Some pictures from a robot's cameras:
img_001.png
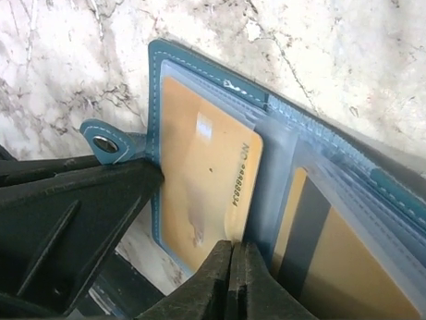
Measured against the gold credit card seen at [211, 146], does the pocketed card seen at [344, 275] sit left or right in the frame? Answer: right
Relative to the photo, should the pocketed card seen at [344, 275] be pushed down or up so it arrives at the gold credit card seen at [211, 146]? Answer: up
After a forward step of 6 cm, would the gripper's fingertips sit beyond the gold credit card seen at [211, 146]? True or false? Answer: true
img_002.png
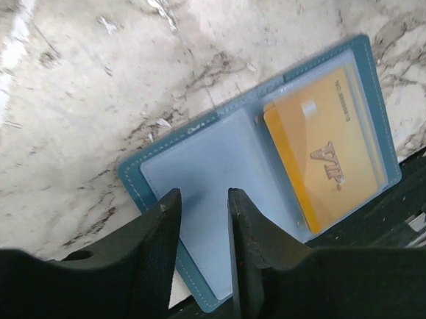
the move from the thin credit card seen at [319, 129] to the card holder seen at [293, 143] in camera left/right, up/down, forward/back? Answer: left: 1.6 cm; down: 0.8 cm; back: 0.4 cm
